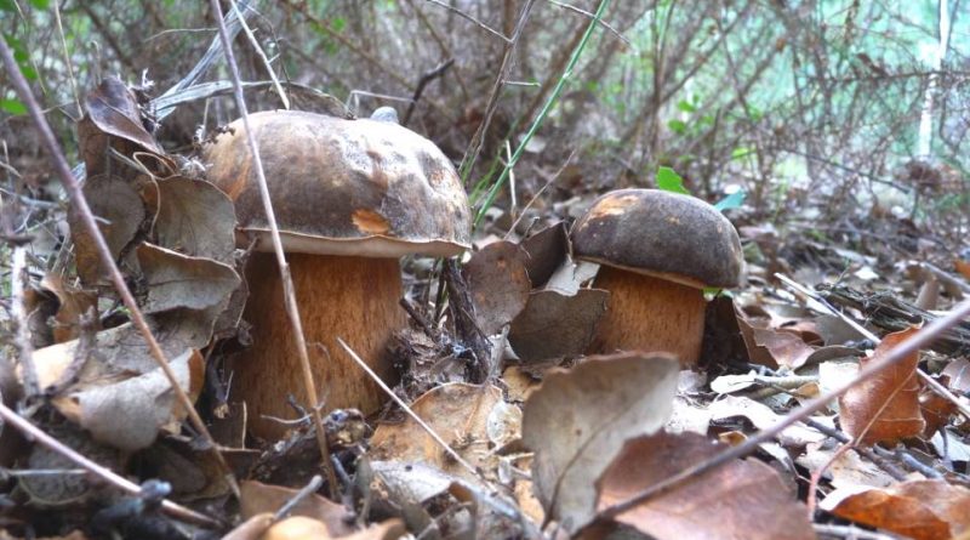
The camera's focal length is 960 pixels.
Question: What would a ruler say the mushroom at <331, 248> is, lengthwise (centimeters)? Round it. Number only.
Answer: 11

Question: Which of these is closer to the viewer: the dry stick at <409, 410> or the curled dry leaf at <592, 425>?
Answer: curled dry leaf

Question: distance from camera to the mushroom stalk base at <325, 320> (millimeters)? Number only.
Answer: 359

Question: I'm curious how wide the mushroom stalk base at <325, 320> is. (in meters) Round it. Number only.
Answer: 0.07

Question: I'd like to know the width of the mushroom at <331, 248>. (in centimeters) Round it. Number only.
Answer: 8

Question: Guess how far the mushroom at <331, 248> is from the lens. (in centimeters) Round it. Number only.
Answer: 32

